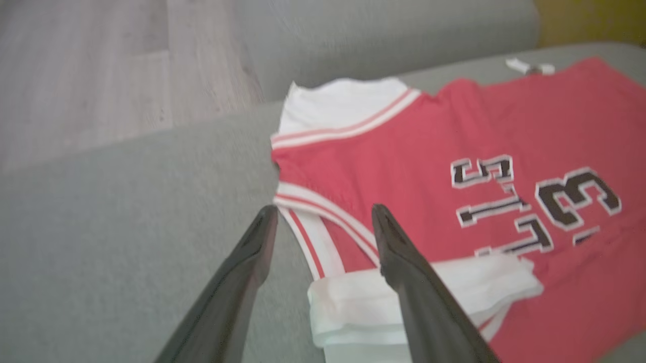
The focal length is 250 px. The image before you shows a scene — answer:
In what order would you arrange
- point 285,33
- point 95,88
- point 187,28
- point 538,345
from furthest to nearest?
point 187,28, point 95,88, point 285,33, point 538,345

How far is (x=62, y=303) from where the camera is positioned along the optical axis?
153 millimetres

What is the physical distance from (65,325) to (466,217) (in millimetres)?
281

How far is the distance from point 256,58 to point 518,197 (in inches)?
20.84

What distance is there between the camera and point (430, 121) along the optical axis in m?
0.225

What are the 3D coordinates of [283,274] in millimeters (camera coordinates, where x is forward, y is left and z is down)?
(164, 26, 55)

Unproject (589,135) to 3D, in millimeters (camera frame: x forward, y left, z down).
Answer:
(233, -268, -57)

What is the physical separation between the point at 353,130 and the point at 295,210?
0.094 metres

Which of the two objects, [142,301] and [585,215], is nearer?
[142,301]

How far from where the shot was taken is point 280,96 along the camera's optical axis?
446mm

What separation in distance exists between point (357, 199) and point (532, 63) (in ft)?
1.138

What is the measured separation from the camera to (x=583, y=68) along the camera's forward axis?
0.923 ft

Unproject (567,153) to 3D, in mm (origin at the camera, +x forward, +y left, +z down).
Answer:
(218, -227, -36)

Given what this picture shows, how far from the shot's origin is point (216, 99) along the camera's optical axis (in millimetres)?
747

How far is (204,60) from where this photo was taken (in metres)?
0.826

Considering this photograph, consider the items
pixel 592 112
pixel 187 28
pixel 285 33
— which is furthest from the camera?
pixel 187 28

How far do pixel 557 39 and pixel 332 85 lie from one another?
578 millimetres

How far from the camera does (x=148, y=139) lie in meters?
0.231

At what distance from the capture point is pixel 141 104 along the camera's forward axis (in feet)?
2.364

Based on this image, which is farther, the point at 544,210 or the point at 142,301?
the point at 544,210

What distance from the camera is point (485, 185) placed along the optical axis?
19.3cm

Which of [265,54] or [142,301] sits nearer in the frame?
[142,301]

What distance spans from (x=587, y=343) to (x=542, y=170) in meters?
0.134
